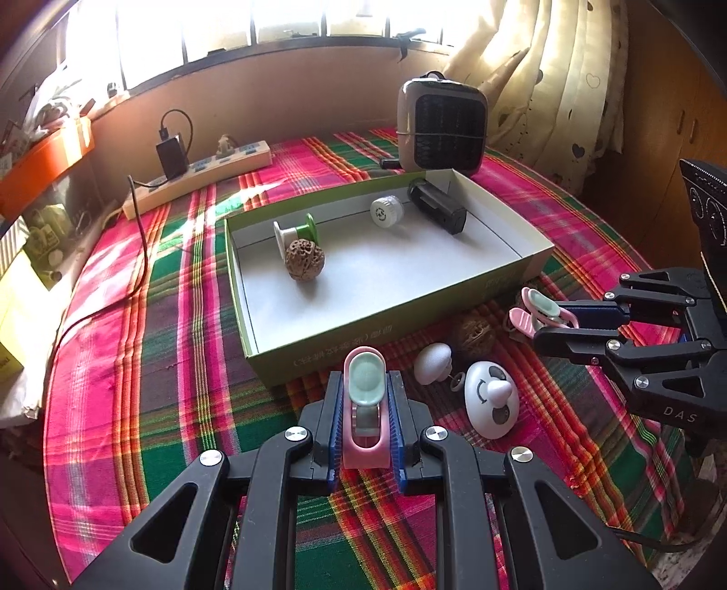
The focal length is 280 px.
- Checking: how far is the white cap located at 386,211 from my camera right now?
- approx. 233mm
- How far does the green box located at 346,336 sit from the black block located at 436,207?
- approx. 163mm
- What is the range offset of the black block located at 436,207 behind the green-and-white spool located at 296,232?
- approx. 35mm
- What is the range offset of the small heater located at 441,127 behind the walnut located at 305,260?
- approx. 84mm
